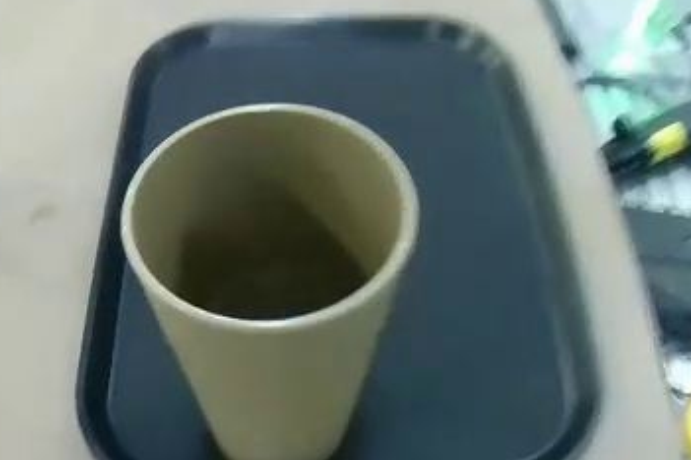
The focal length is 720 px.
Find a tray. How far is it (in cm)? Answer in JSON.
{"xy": [483, 390], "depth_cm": 34.3}
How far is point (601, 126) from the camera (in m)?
0.63
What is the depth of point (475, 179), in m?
0.42
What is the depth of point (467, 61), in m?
0.47
